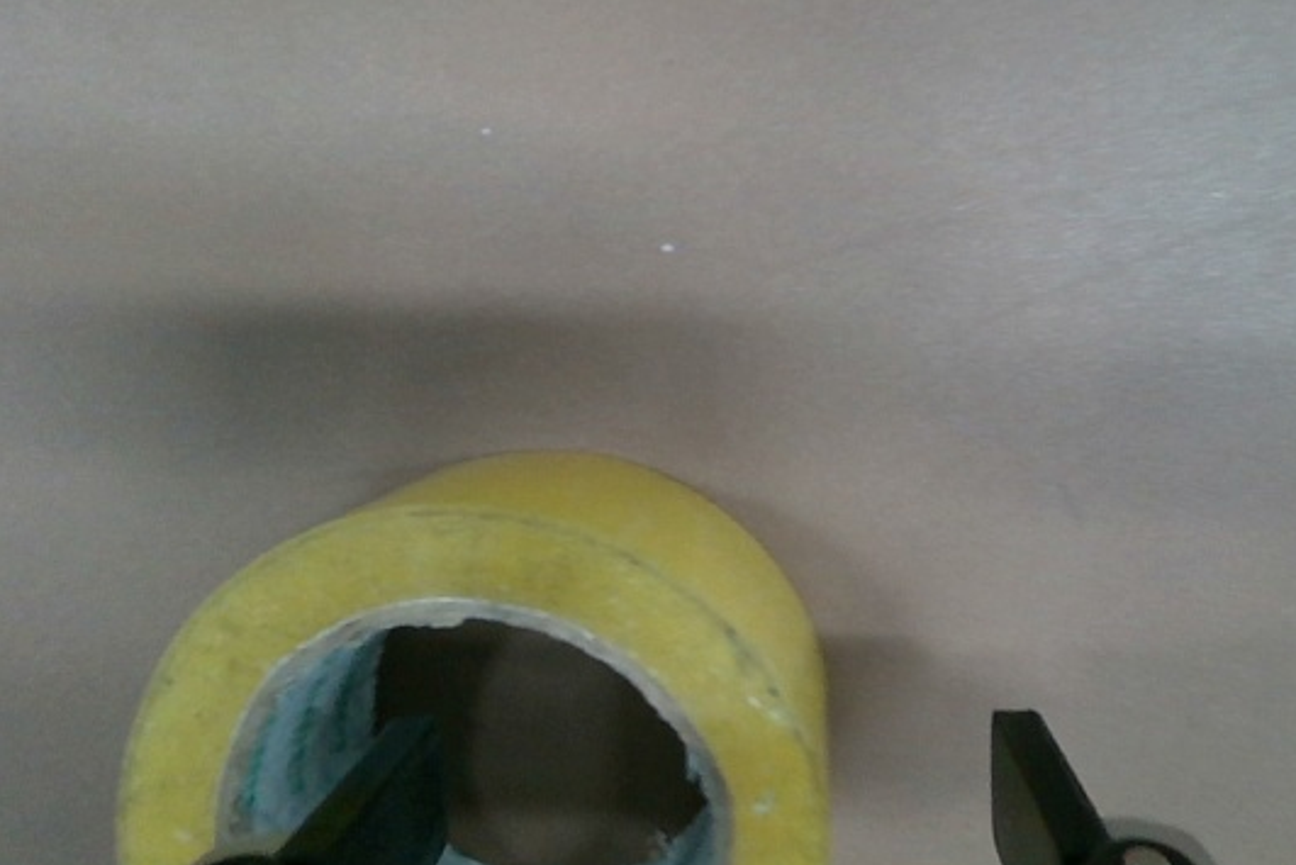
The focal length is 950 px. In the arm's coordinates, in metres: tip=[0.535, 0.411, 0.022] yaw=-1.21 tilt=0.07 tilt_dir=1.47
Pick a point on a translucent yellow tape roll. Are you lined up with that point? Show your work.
Translucent yellow tape roll: pixel (588, 549)
Spot straight below the gripper: (718, 732)
Gap right in the picture ≈ -0.014 m
Gap up in the picture ≈ 0.039 m
Picture right, in the arm's axes = (cos(yaw), sin(yaw)) = (cos(-1.21), sin(-1.21)) = (0.353, -0.936)
Picture up, in the arm's axes = (-sin(yaw), cos(yaw)) = (0.936, 0.353)
Move = gap right * picture right + gap up * picture up = -0.014 * (0.353, -0.936) + 0.039 * (0.936, 0.353) = (0.032, 0.027) m
Target = tip + move = (0.535, 0.411) + (0.032, 0.027) = (0.567, 0.438) m
Distance to move = sqrt(0.032^2 + 0.027^2) = 0.042 m
Lined up (within 0.02 m)? 0.042 >= 0.02, so no
